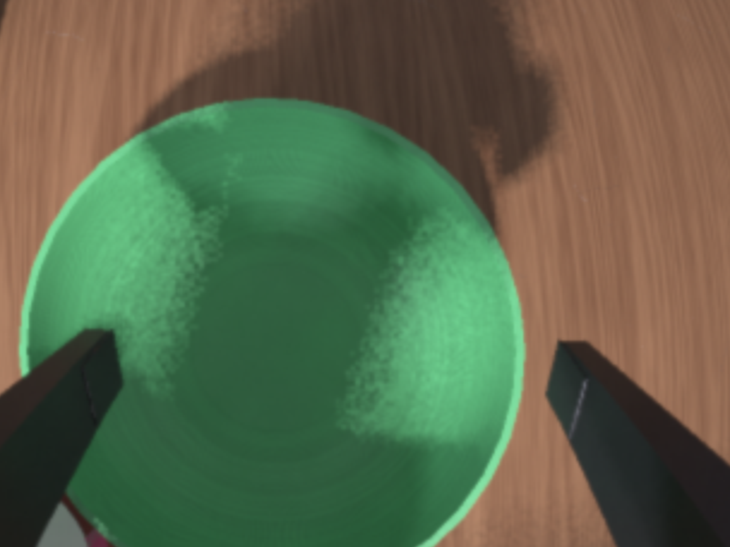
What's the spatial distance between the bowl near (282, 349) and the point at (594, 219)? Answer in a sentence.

From the bowl near (282, 349) to the point at (594, 219) it is 15.1 centimetres.

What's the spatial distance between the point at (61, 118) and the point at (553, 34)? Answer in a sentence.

From the point at (61, 118) to the point at (553, 34) it is 24.3 centimetres.

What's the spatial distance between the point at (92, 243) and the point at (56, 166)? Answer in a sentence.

From the point at (92, 243) to the point at (56, 166) it is 6.9 centimetres.

